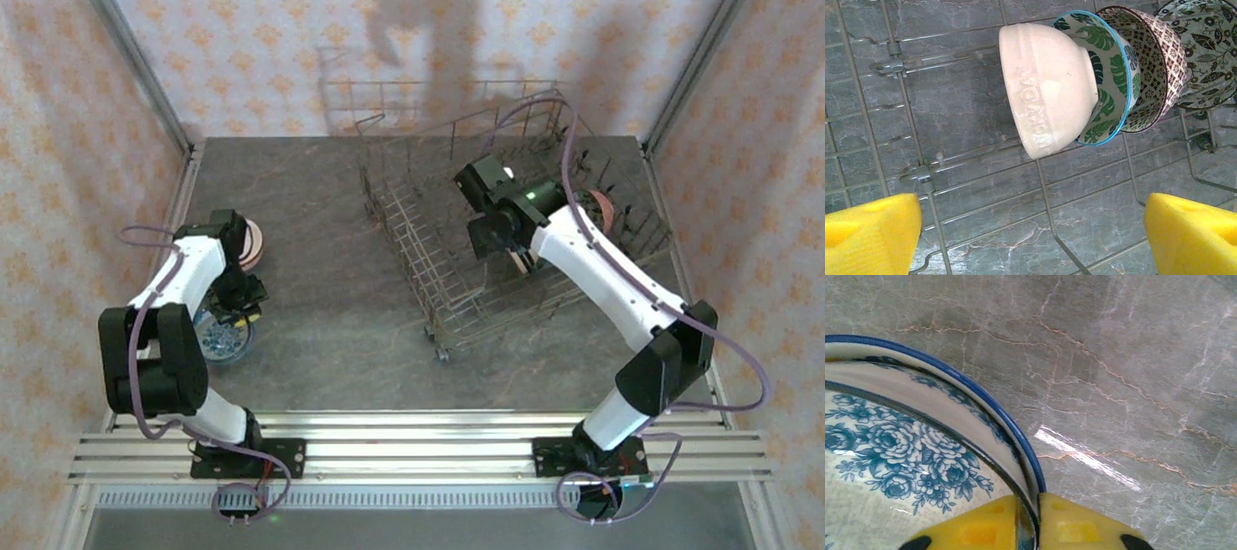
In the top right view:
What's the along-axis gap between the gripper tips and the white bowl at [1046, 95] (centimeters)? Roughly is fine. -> Counting only the direction the gripper points, the white bowl at [1046, 95] is ahead of the jaw tips by 10 cm.
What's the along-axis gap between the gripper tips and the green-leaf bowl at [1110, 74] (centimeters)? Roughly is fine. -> Counting only the direction the gripper points, the green-leaf bowl at [1110, 74] is ahead of the jaw tips by 19 cm.
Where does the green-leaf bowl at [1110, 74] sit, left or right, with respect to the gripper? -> The green-leaf bowl at [1110, 74] is positioned to the gripper's right.
